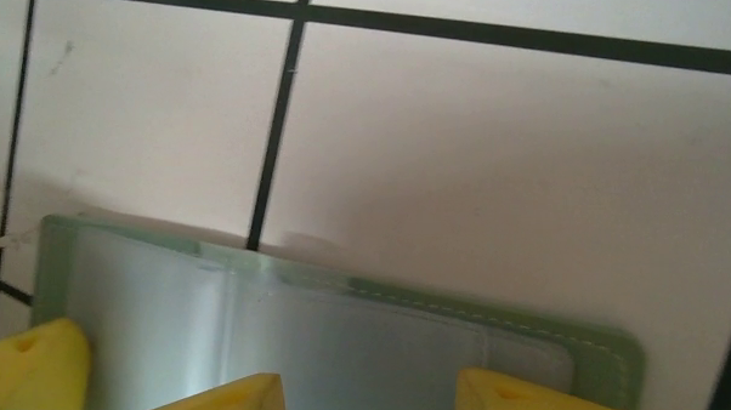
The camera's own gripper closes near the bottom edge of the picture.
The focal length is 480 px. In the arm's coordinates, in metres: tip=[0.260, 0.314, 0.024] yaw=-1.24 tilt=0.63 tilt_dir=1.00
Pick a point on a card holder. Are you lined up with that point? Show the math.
Card holder: at (334, 324)
Spot straight below the gripper: (390, 378)
Offset right in the image ≈ -0.013 m
Offset up in the image ≈ 0.012 m
Image right, in the arm's axes = (cos(yaw), sin(yaw)) = (cos(-1.24), sin(-1.24)) = (0.325, -0.946)
Image up, in the arm's axes = (-sin(yaw), cos(yaw)) = (0.946, 0.325)
Move = offset right · image right + offset up · image up = -0.013 · (0.325, -0.946) + 0.012 · (0.946, 0.325) = (0.007, 0.016) m
Target = tip + move = (0.260, 0.314) + (0.007, 0.016) = (0.267, 0.330) m
Distance to move = √(0.007² + 0.016²) = 0.017 m
Lined up (within 0.02 m)? 0.017 < 0.02, so yes
